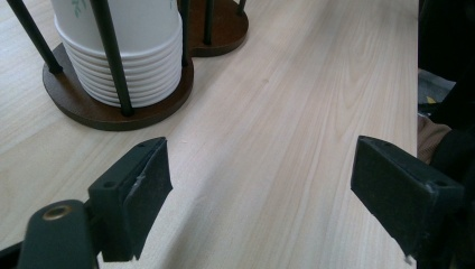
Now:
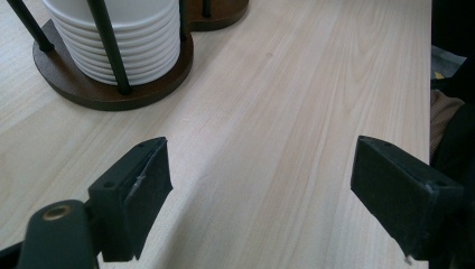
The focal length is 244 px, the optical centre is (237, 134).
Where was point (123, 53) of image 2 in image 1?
[128, 78]
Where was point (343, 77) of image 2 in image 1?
[335, 104]
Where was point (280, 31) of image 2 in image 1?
[276, 59]
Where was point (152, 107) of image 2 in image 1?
[153, 128]
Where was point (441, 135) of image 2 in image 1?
[429, 159]
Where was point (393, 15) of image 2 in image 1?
[382, 46]
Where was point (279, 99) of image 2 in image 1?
[274, 123]
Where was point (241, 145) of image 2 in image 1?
[236, 167]
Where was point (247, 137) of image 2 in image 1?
[242, 159]
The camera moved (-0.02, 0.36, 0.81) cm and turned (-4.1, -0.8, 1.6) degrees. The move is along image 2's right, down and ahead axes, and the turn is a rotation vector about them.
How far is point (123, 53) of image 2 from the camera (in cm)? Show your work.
In image 1: (128, 78)
Lens distortion: small
With the camera's turn undone = (128, 78) rotated by (4.1, 0.8, -1.6) degrees = (128, 63)
Disparity in y = 63 - 53 = 10 px
Pixels from centre = 63 - 134 = -71 px
Depth = (focal length × move down - pixels from centre × move ahead) / disparity = (244 × 0.36 - (-71) × 0.81) / 10 = (87.84 - (-57.51)) / 10 = 145.35 / 10 = 14.5 cm
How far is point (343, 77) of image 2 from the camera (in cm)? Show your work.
In image 1: (335, 104)
Lens distortion: small
With the camera's turn undone = (335, 104) rotated by (4.1, 0.8, -1.6) degrees = (339, 83)
Disparity in y = 83 - 77 = 6 px, too small to triangulate
Estimated depth ≈ 21.6 cm
